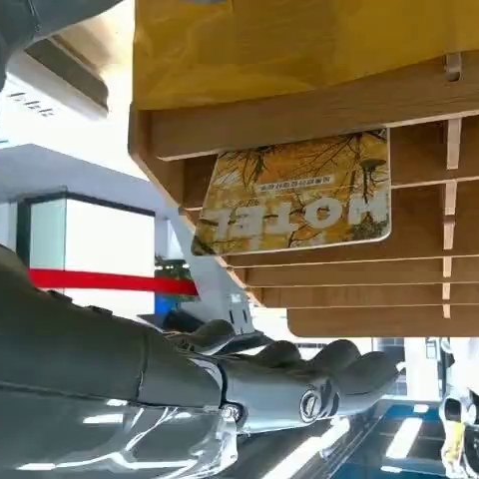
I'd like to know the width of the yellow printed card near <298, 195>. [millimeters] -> 53 mm
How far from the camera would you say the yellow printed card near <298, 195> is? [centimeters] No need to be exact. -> 12 cm
